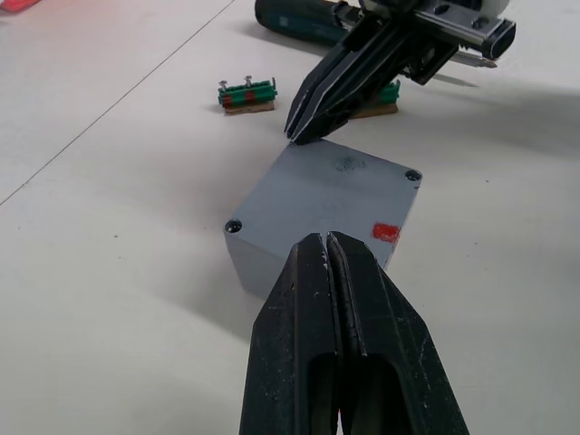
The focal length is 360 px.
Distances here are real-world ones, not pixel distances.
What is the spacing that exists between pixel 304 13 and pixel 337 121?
0.199 meters

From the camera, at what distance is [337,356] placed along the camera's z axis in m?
0.058

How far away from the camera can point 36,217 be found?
245mm

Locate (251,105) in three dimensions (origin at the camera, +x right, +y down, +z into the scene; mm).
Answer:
(-33, -94, 304)

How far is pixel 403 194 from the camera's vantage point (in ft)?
0.560

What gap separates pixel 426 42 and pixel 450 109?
0.141 meters

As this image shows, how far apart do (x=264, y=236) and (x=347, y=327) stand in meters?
0.099

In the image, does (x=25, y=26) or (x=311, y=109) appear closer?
(x=311, y=109)

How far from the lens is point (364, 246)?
0.080 metres

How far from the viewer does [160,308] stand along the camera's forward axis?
0.199m

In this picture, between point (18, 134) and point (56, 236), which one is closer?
point (56, 236)

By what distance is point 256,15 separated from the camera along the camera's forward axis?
36.4 cm

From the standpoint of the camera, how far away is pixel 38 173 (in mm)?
271

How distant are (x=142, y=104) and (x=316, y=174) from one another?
213 mm

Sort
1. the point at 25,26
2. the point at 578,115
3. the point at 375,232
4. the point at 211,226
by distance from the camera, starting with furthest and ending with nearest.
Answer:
the point at 25,26, the point at 578,115, the point at 211,226, the point at 375,232

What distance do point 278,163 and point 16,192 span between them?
0.211 meters

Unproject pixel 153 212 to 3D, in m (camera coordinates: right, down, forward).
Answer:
(-0.092, -0.002, 0.241)

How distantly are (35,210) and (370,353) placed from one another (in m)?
0.273

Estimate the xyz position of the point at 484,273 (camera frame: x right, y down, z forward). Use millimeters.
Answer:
(112, 33, 204)

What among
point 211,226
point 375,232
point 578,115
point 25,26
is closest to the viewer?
point 375,232

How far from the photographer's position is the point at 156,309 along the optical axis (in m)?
0.198

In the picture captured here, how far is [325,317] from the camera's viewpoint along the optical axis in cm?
6.3

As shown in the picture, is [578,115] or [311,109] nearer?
[311,109]
